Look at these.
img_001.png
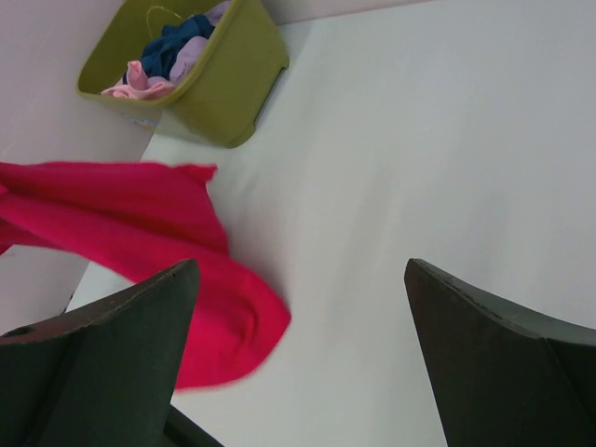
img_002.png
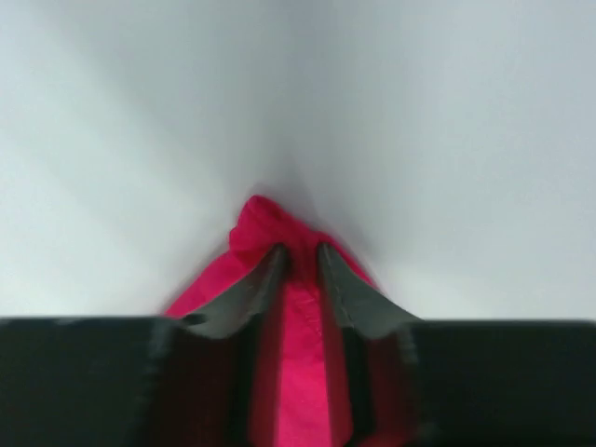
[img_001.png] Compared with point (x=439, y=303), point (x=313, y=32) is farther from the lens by 0.556m.
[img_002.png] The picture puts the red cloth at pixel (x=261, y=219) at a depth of 0.138m.
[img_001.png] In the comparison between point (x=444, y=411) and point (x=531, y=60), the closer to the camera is point (x=444, y=411).
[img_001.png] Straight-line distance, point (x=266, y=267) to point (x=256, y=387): 0.160m.
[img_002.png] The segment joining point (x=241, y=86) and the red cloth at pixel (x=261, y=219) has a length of 0.047m.
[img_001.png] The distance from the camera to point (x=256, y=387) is 0.465m.
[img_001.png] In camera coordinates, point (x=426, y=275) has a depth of 0.131m.
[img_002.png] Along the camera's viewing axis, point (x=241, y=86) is 0.117m out.
